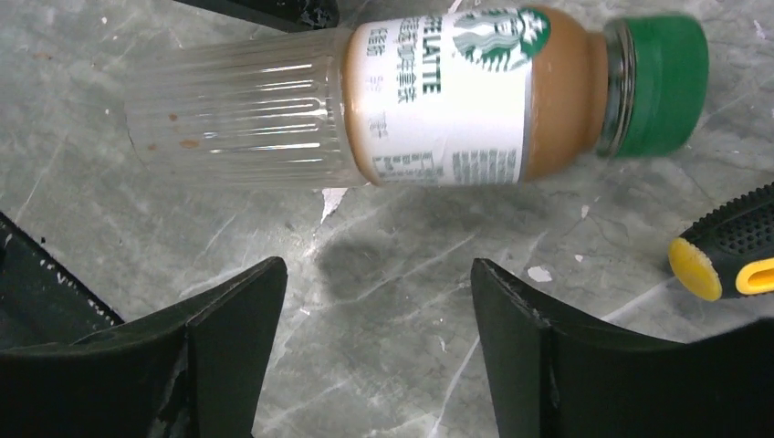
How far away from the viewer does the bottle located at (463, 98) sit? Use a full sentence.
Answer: Along the camera's viewing axis, the bottle located at (463, 98) is 10.2 centimetres out.
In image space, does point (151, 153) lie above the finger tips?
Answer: Yes.
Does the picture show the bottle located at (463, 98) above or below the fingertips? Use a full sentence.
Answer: In the picture, the bottle located at (463, 98) is above the fingertips.
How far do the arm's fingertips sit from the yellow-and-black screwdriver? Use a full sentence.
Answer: The distance separating the yellow-and-black screwdriver from the fingertips is 10.7 centimetres.
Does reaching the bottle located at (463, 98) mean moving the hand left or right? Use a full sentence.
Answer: Relative to my fingers, the bottle located at (463, 98) is on my right.
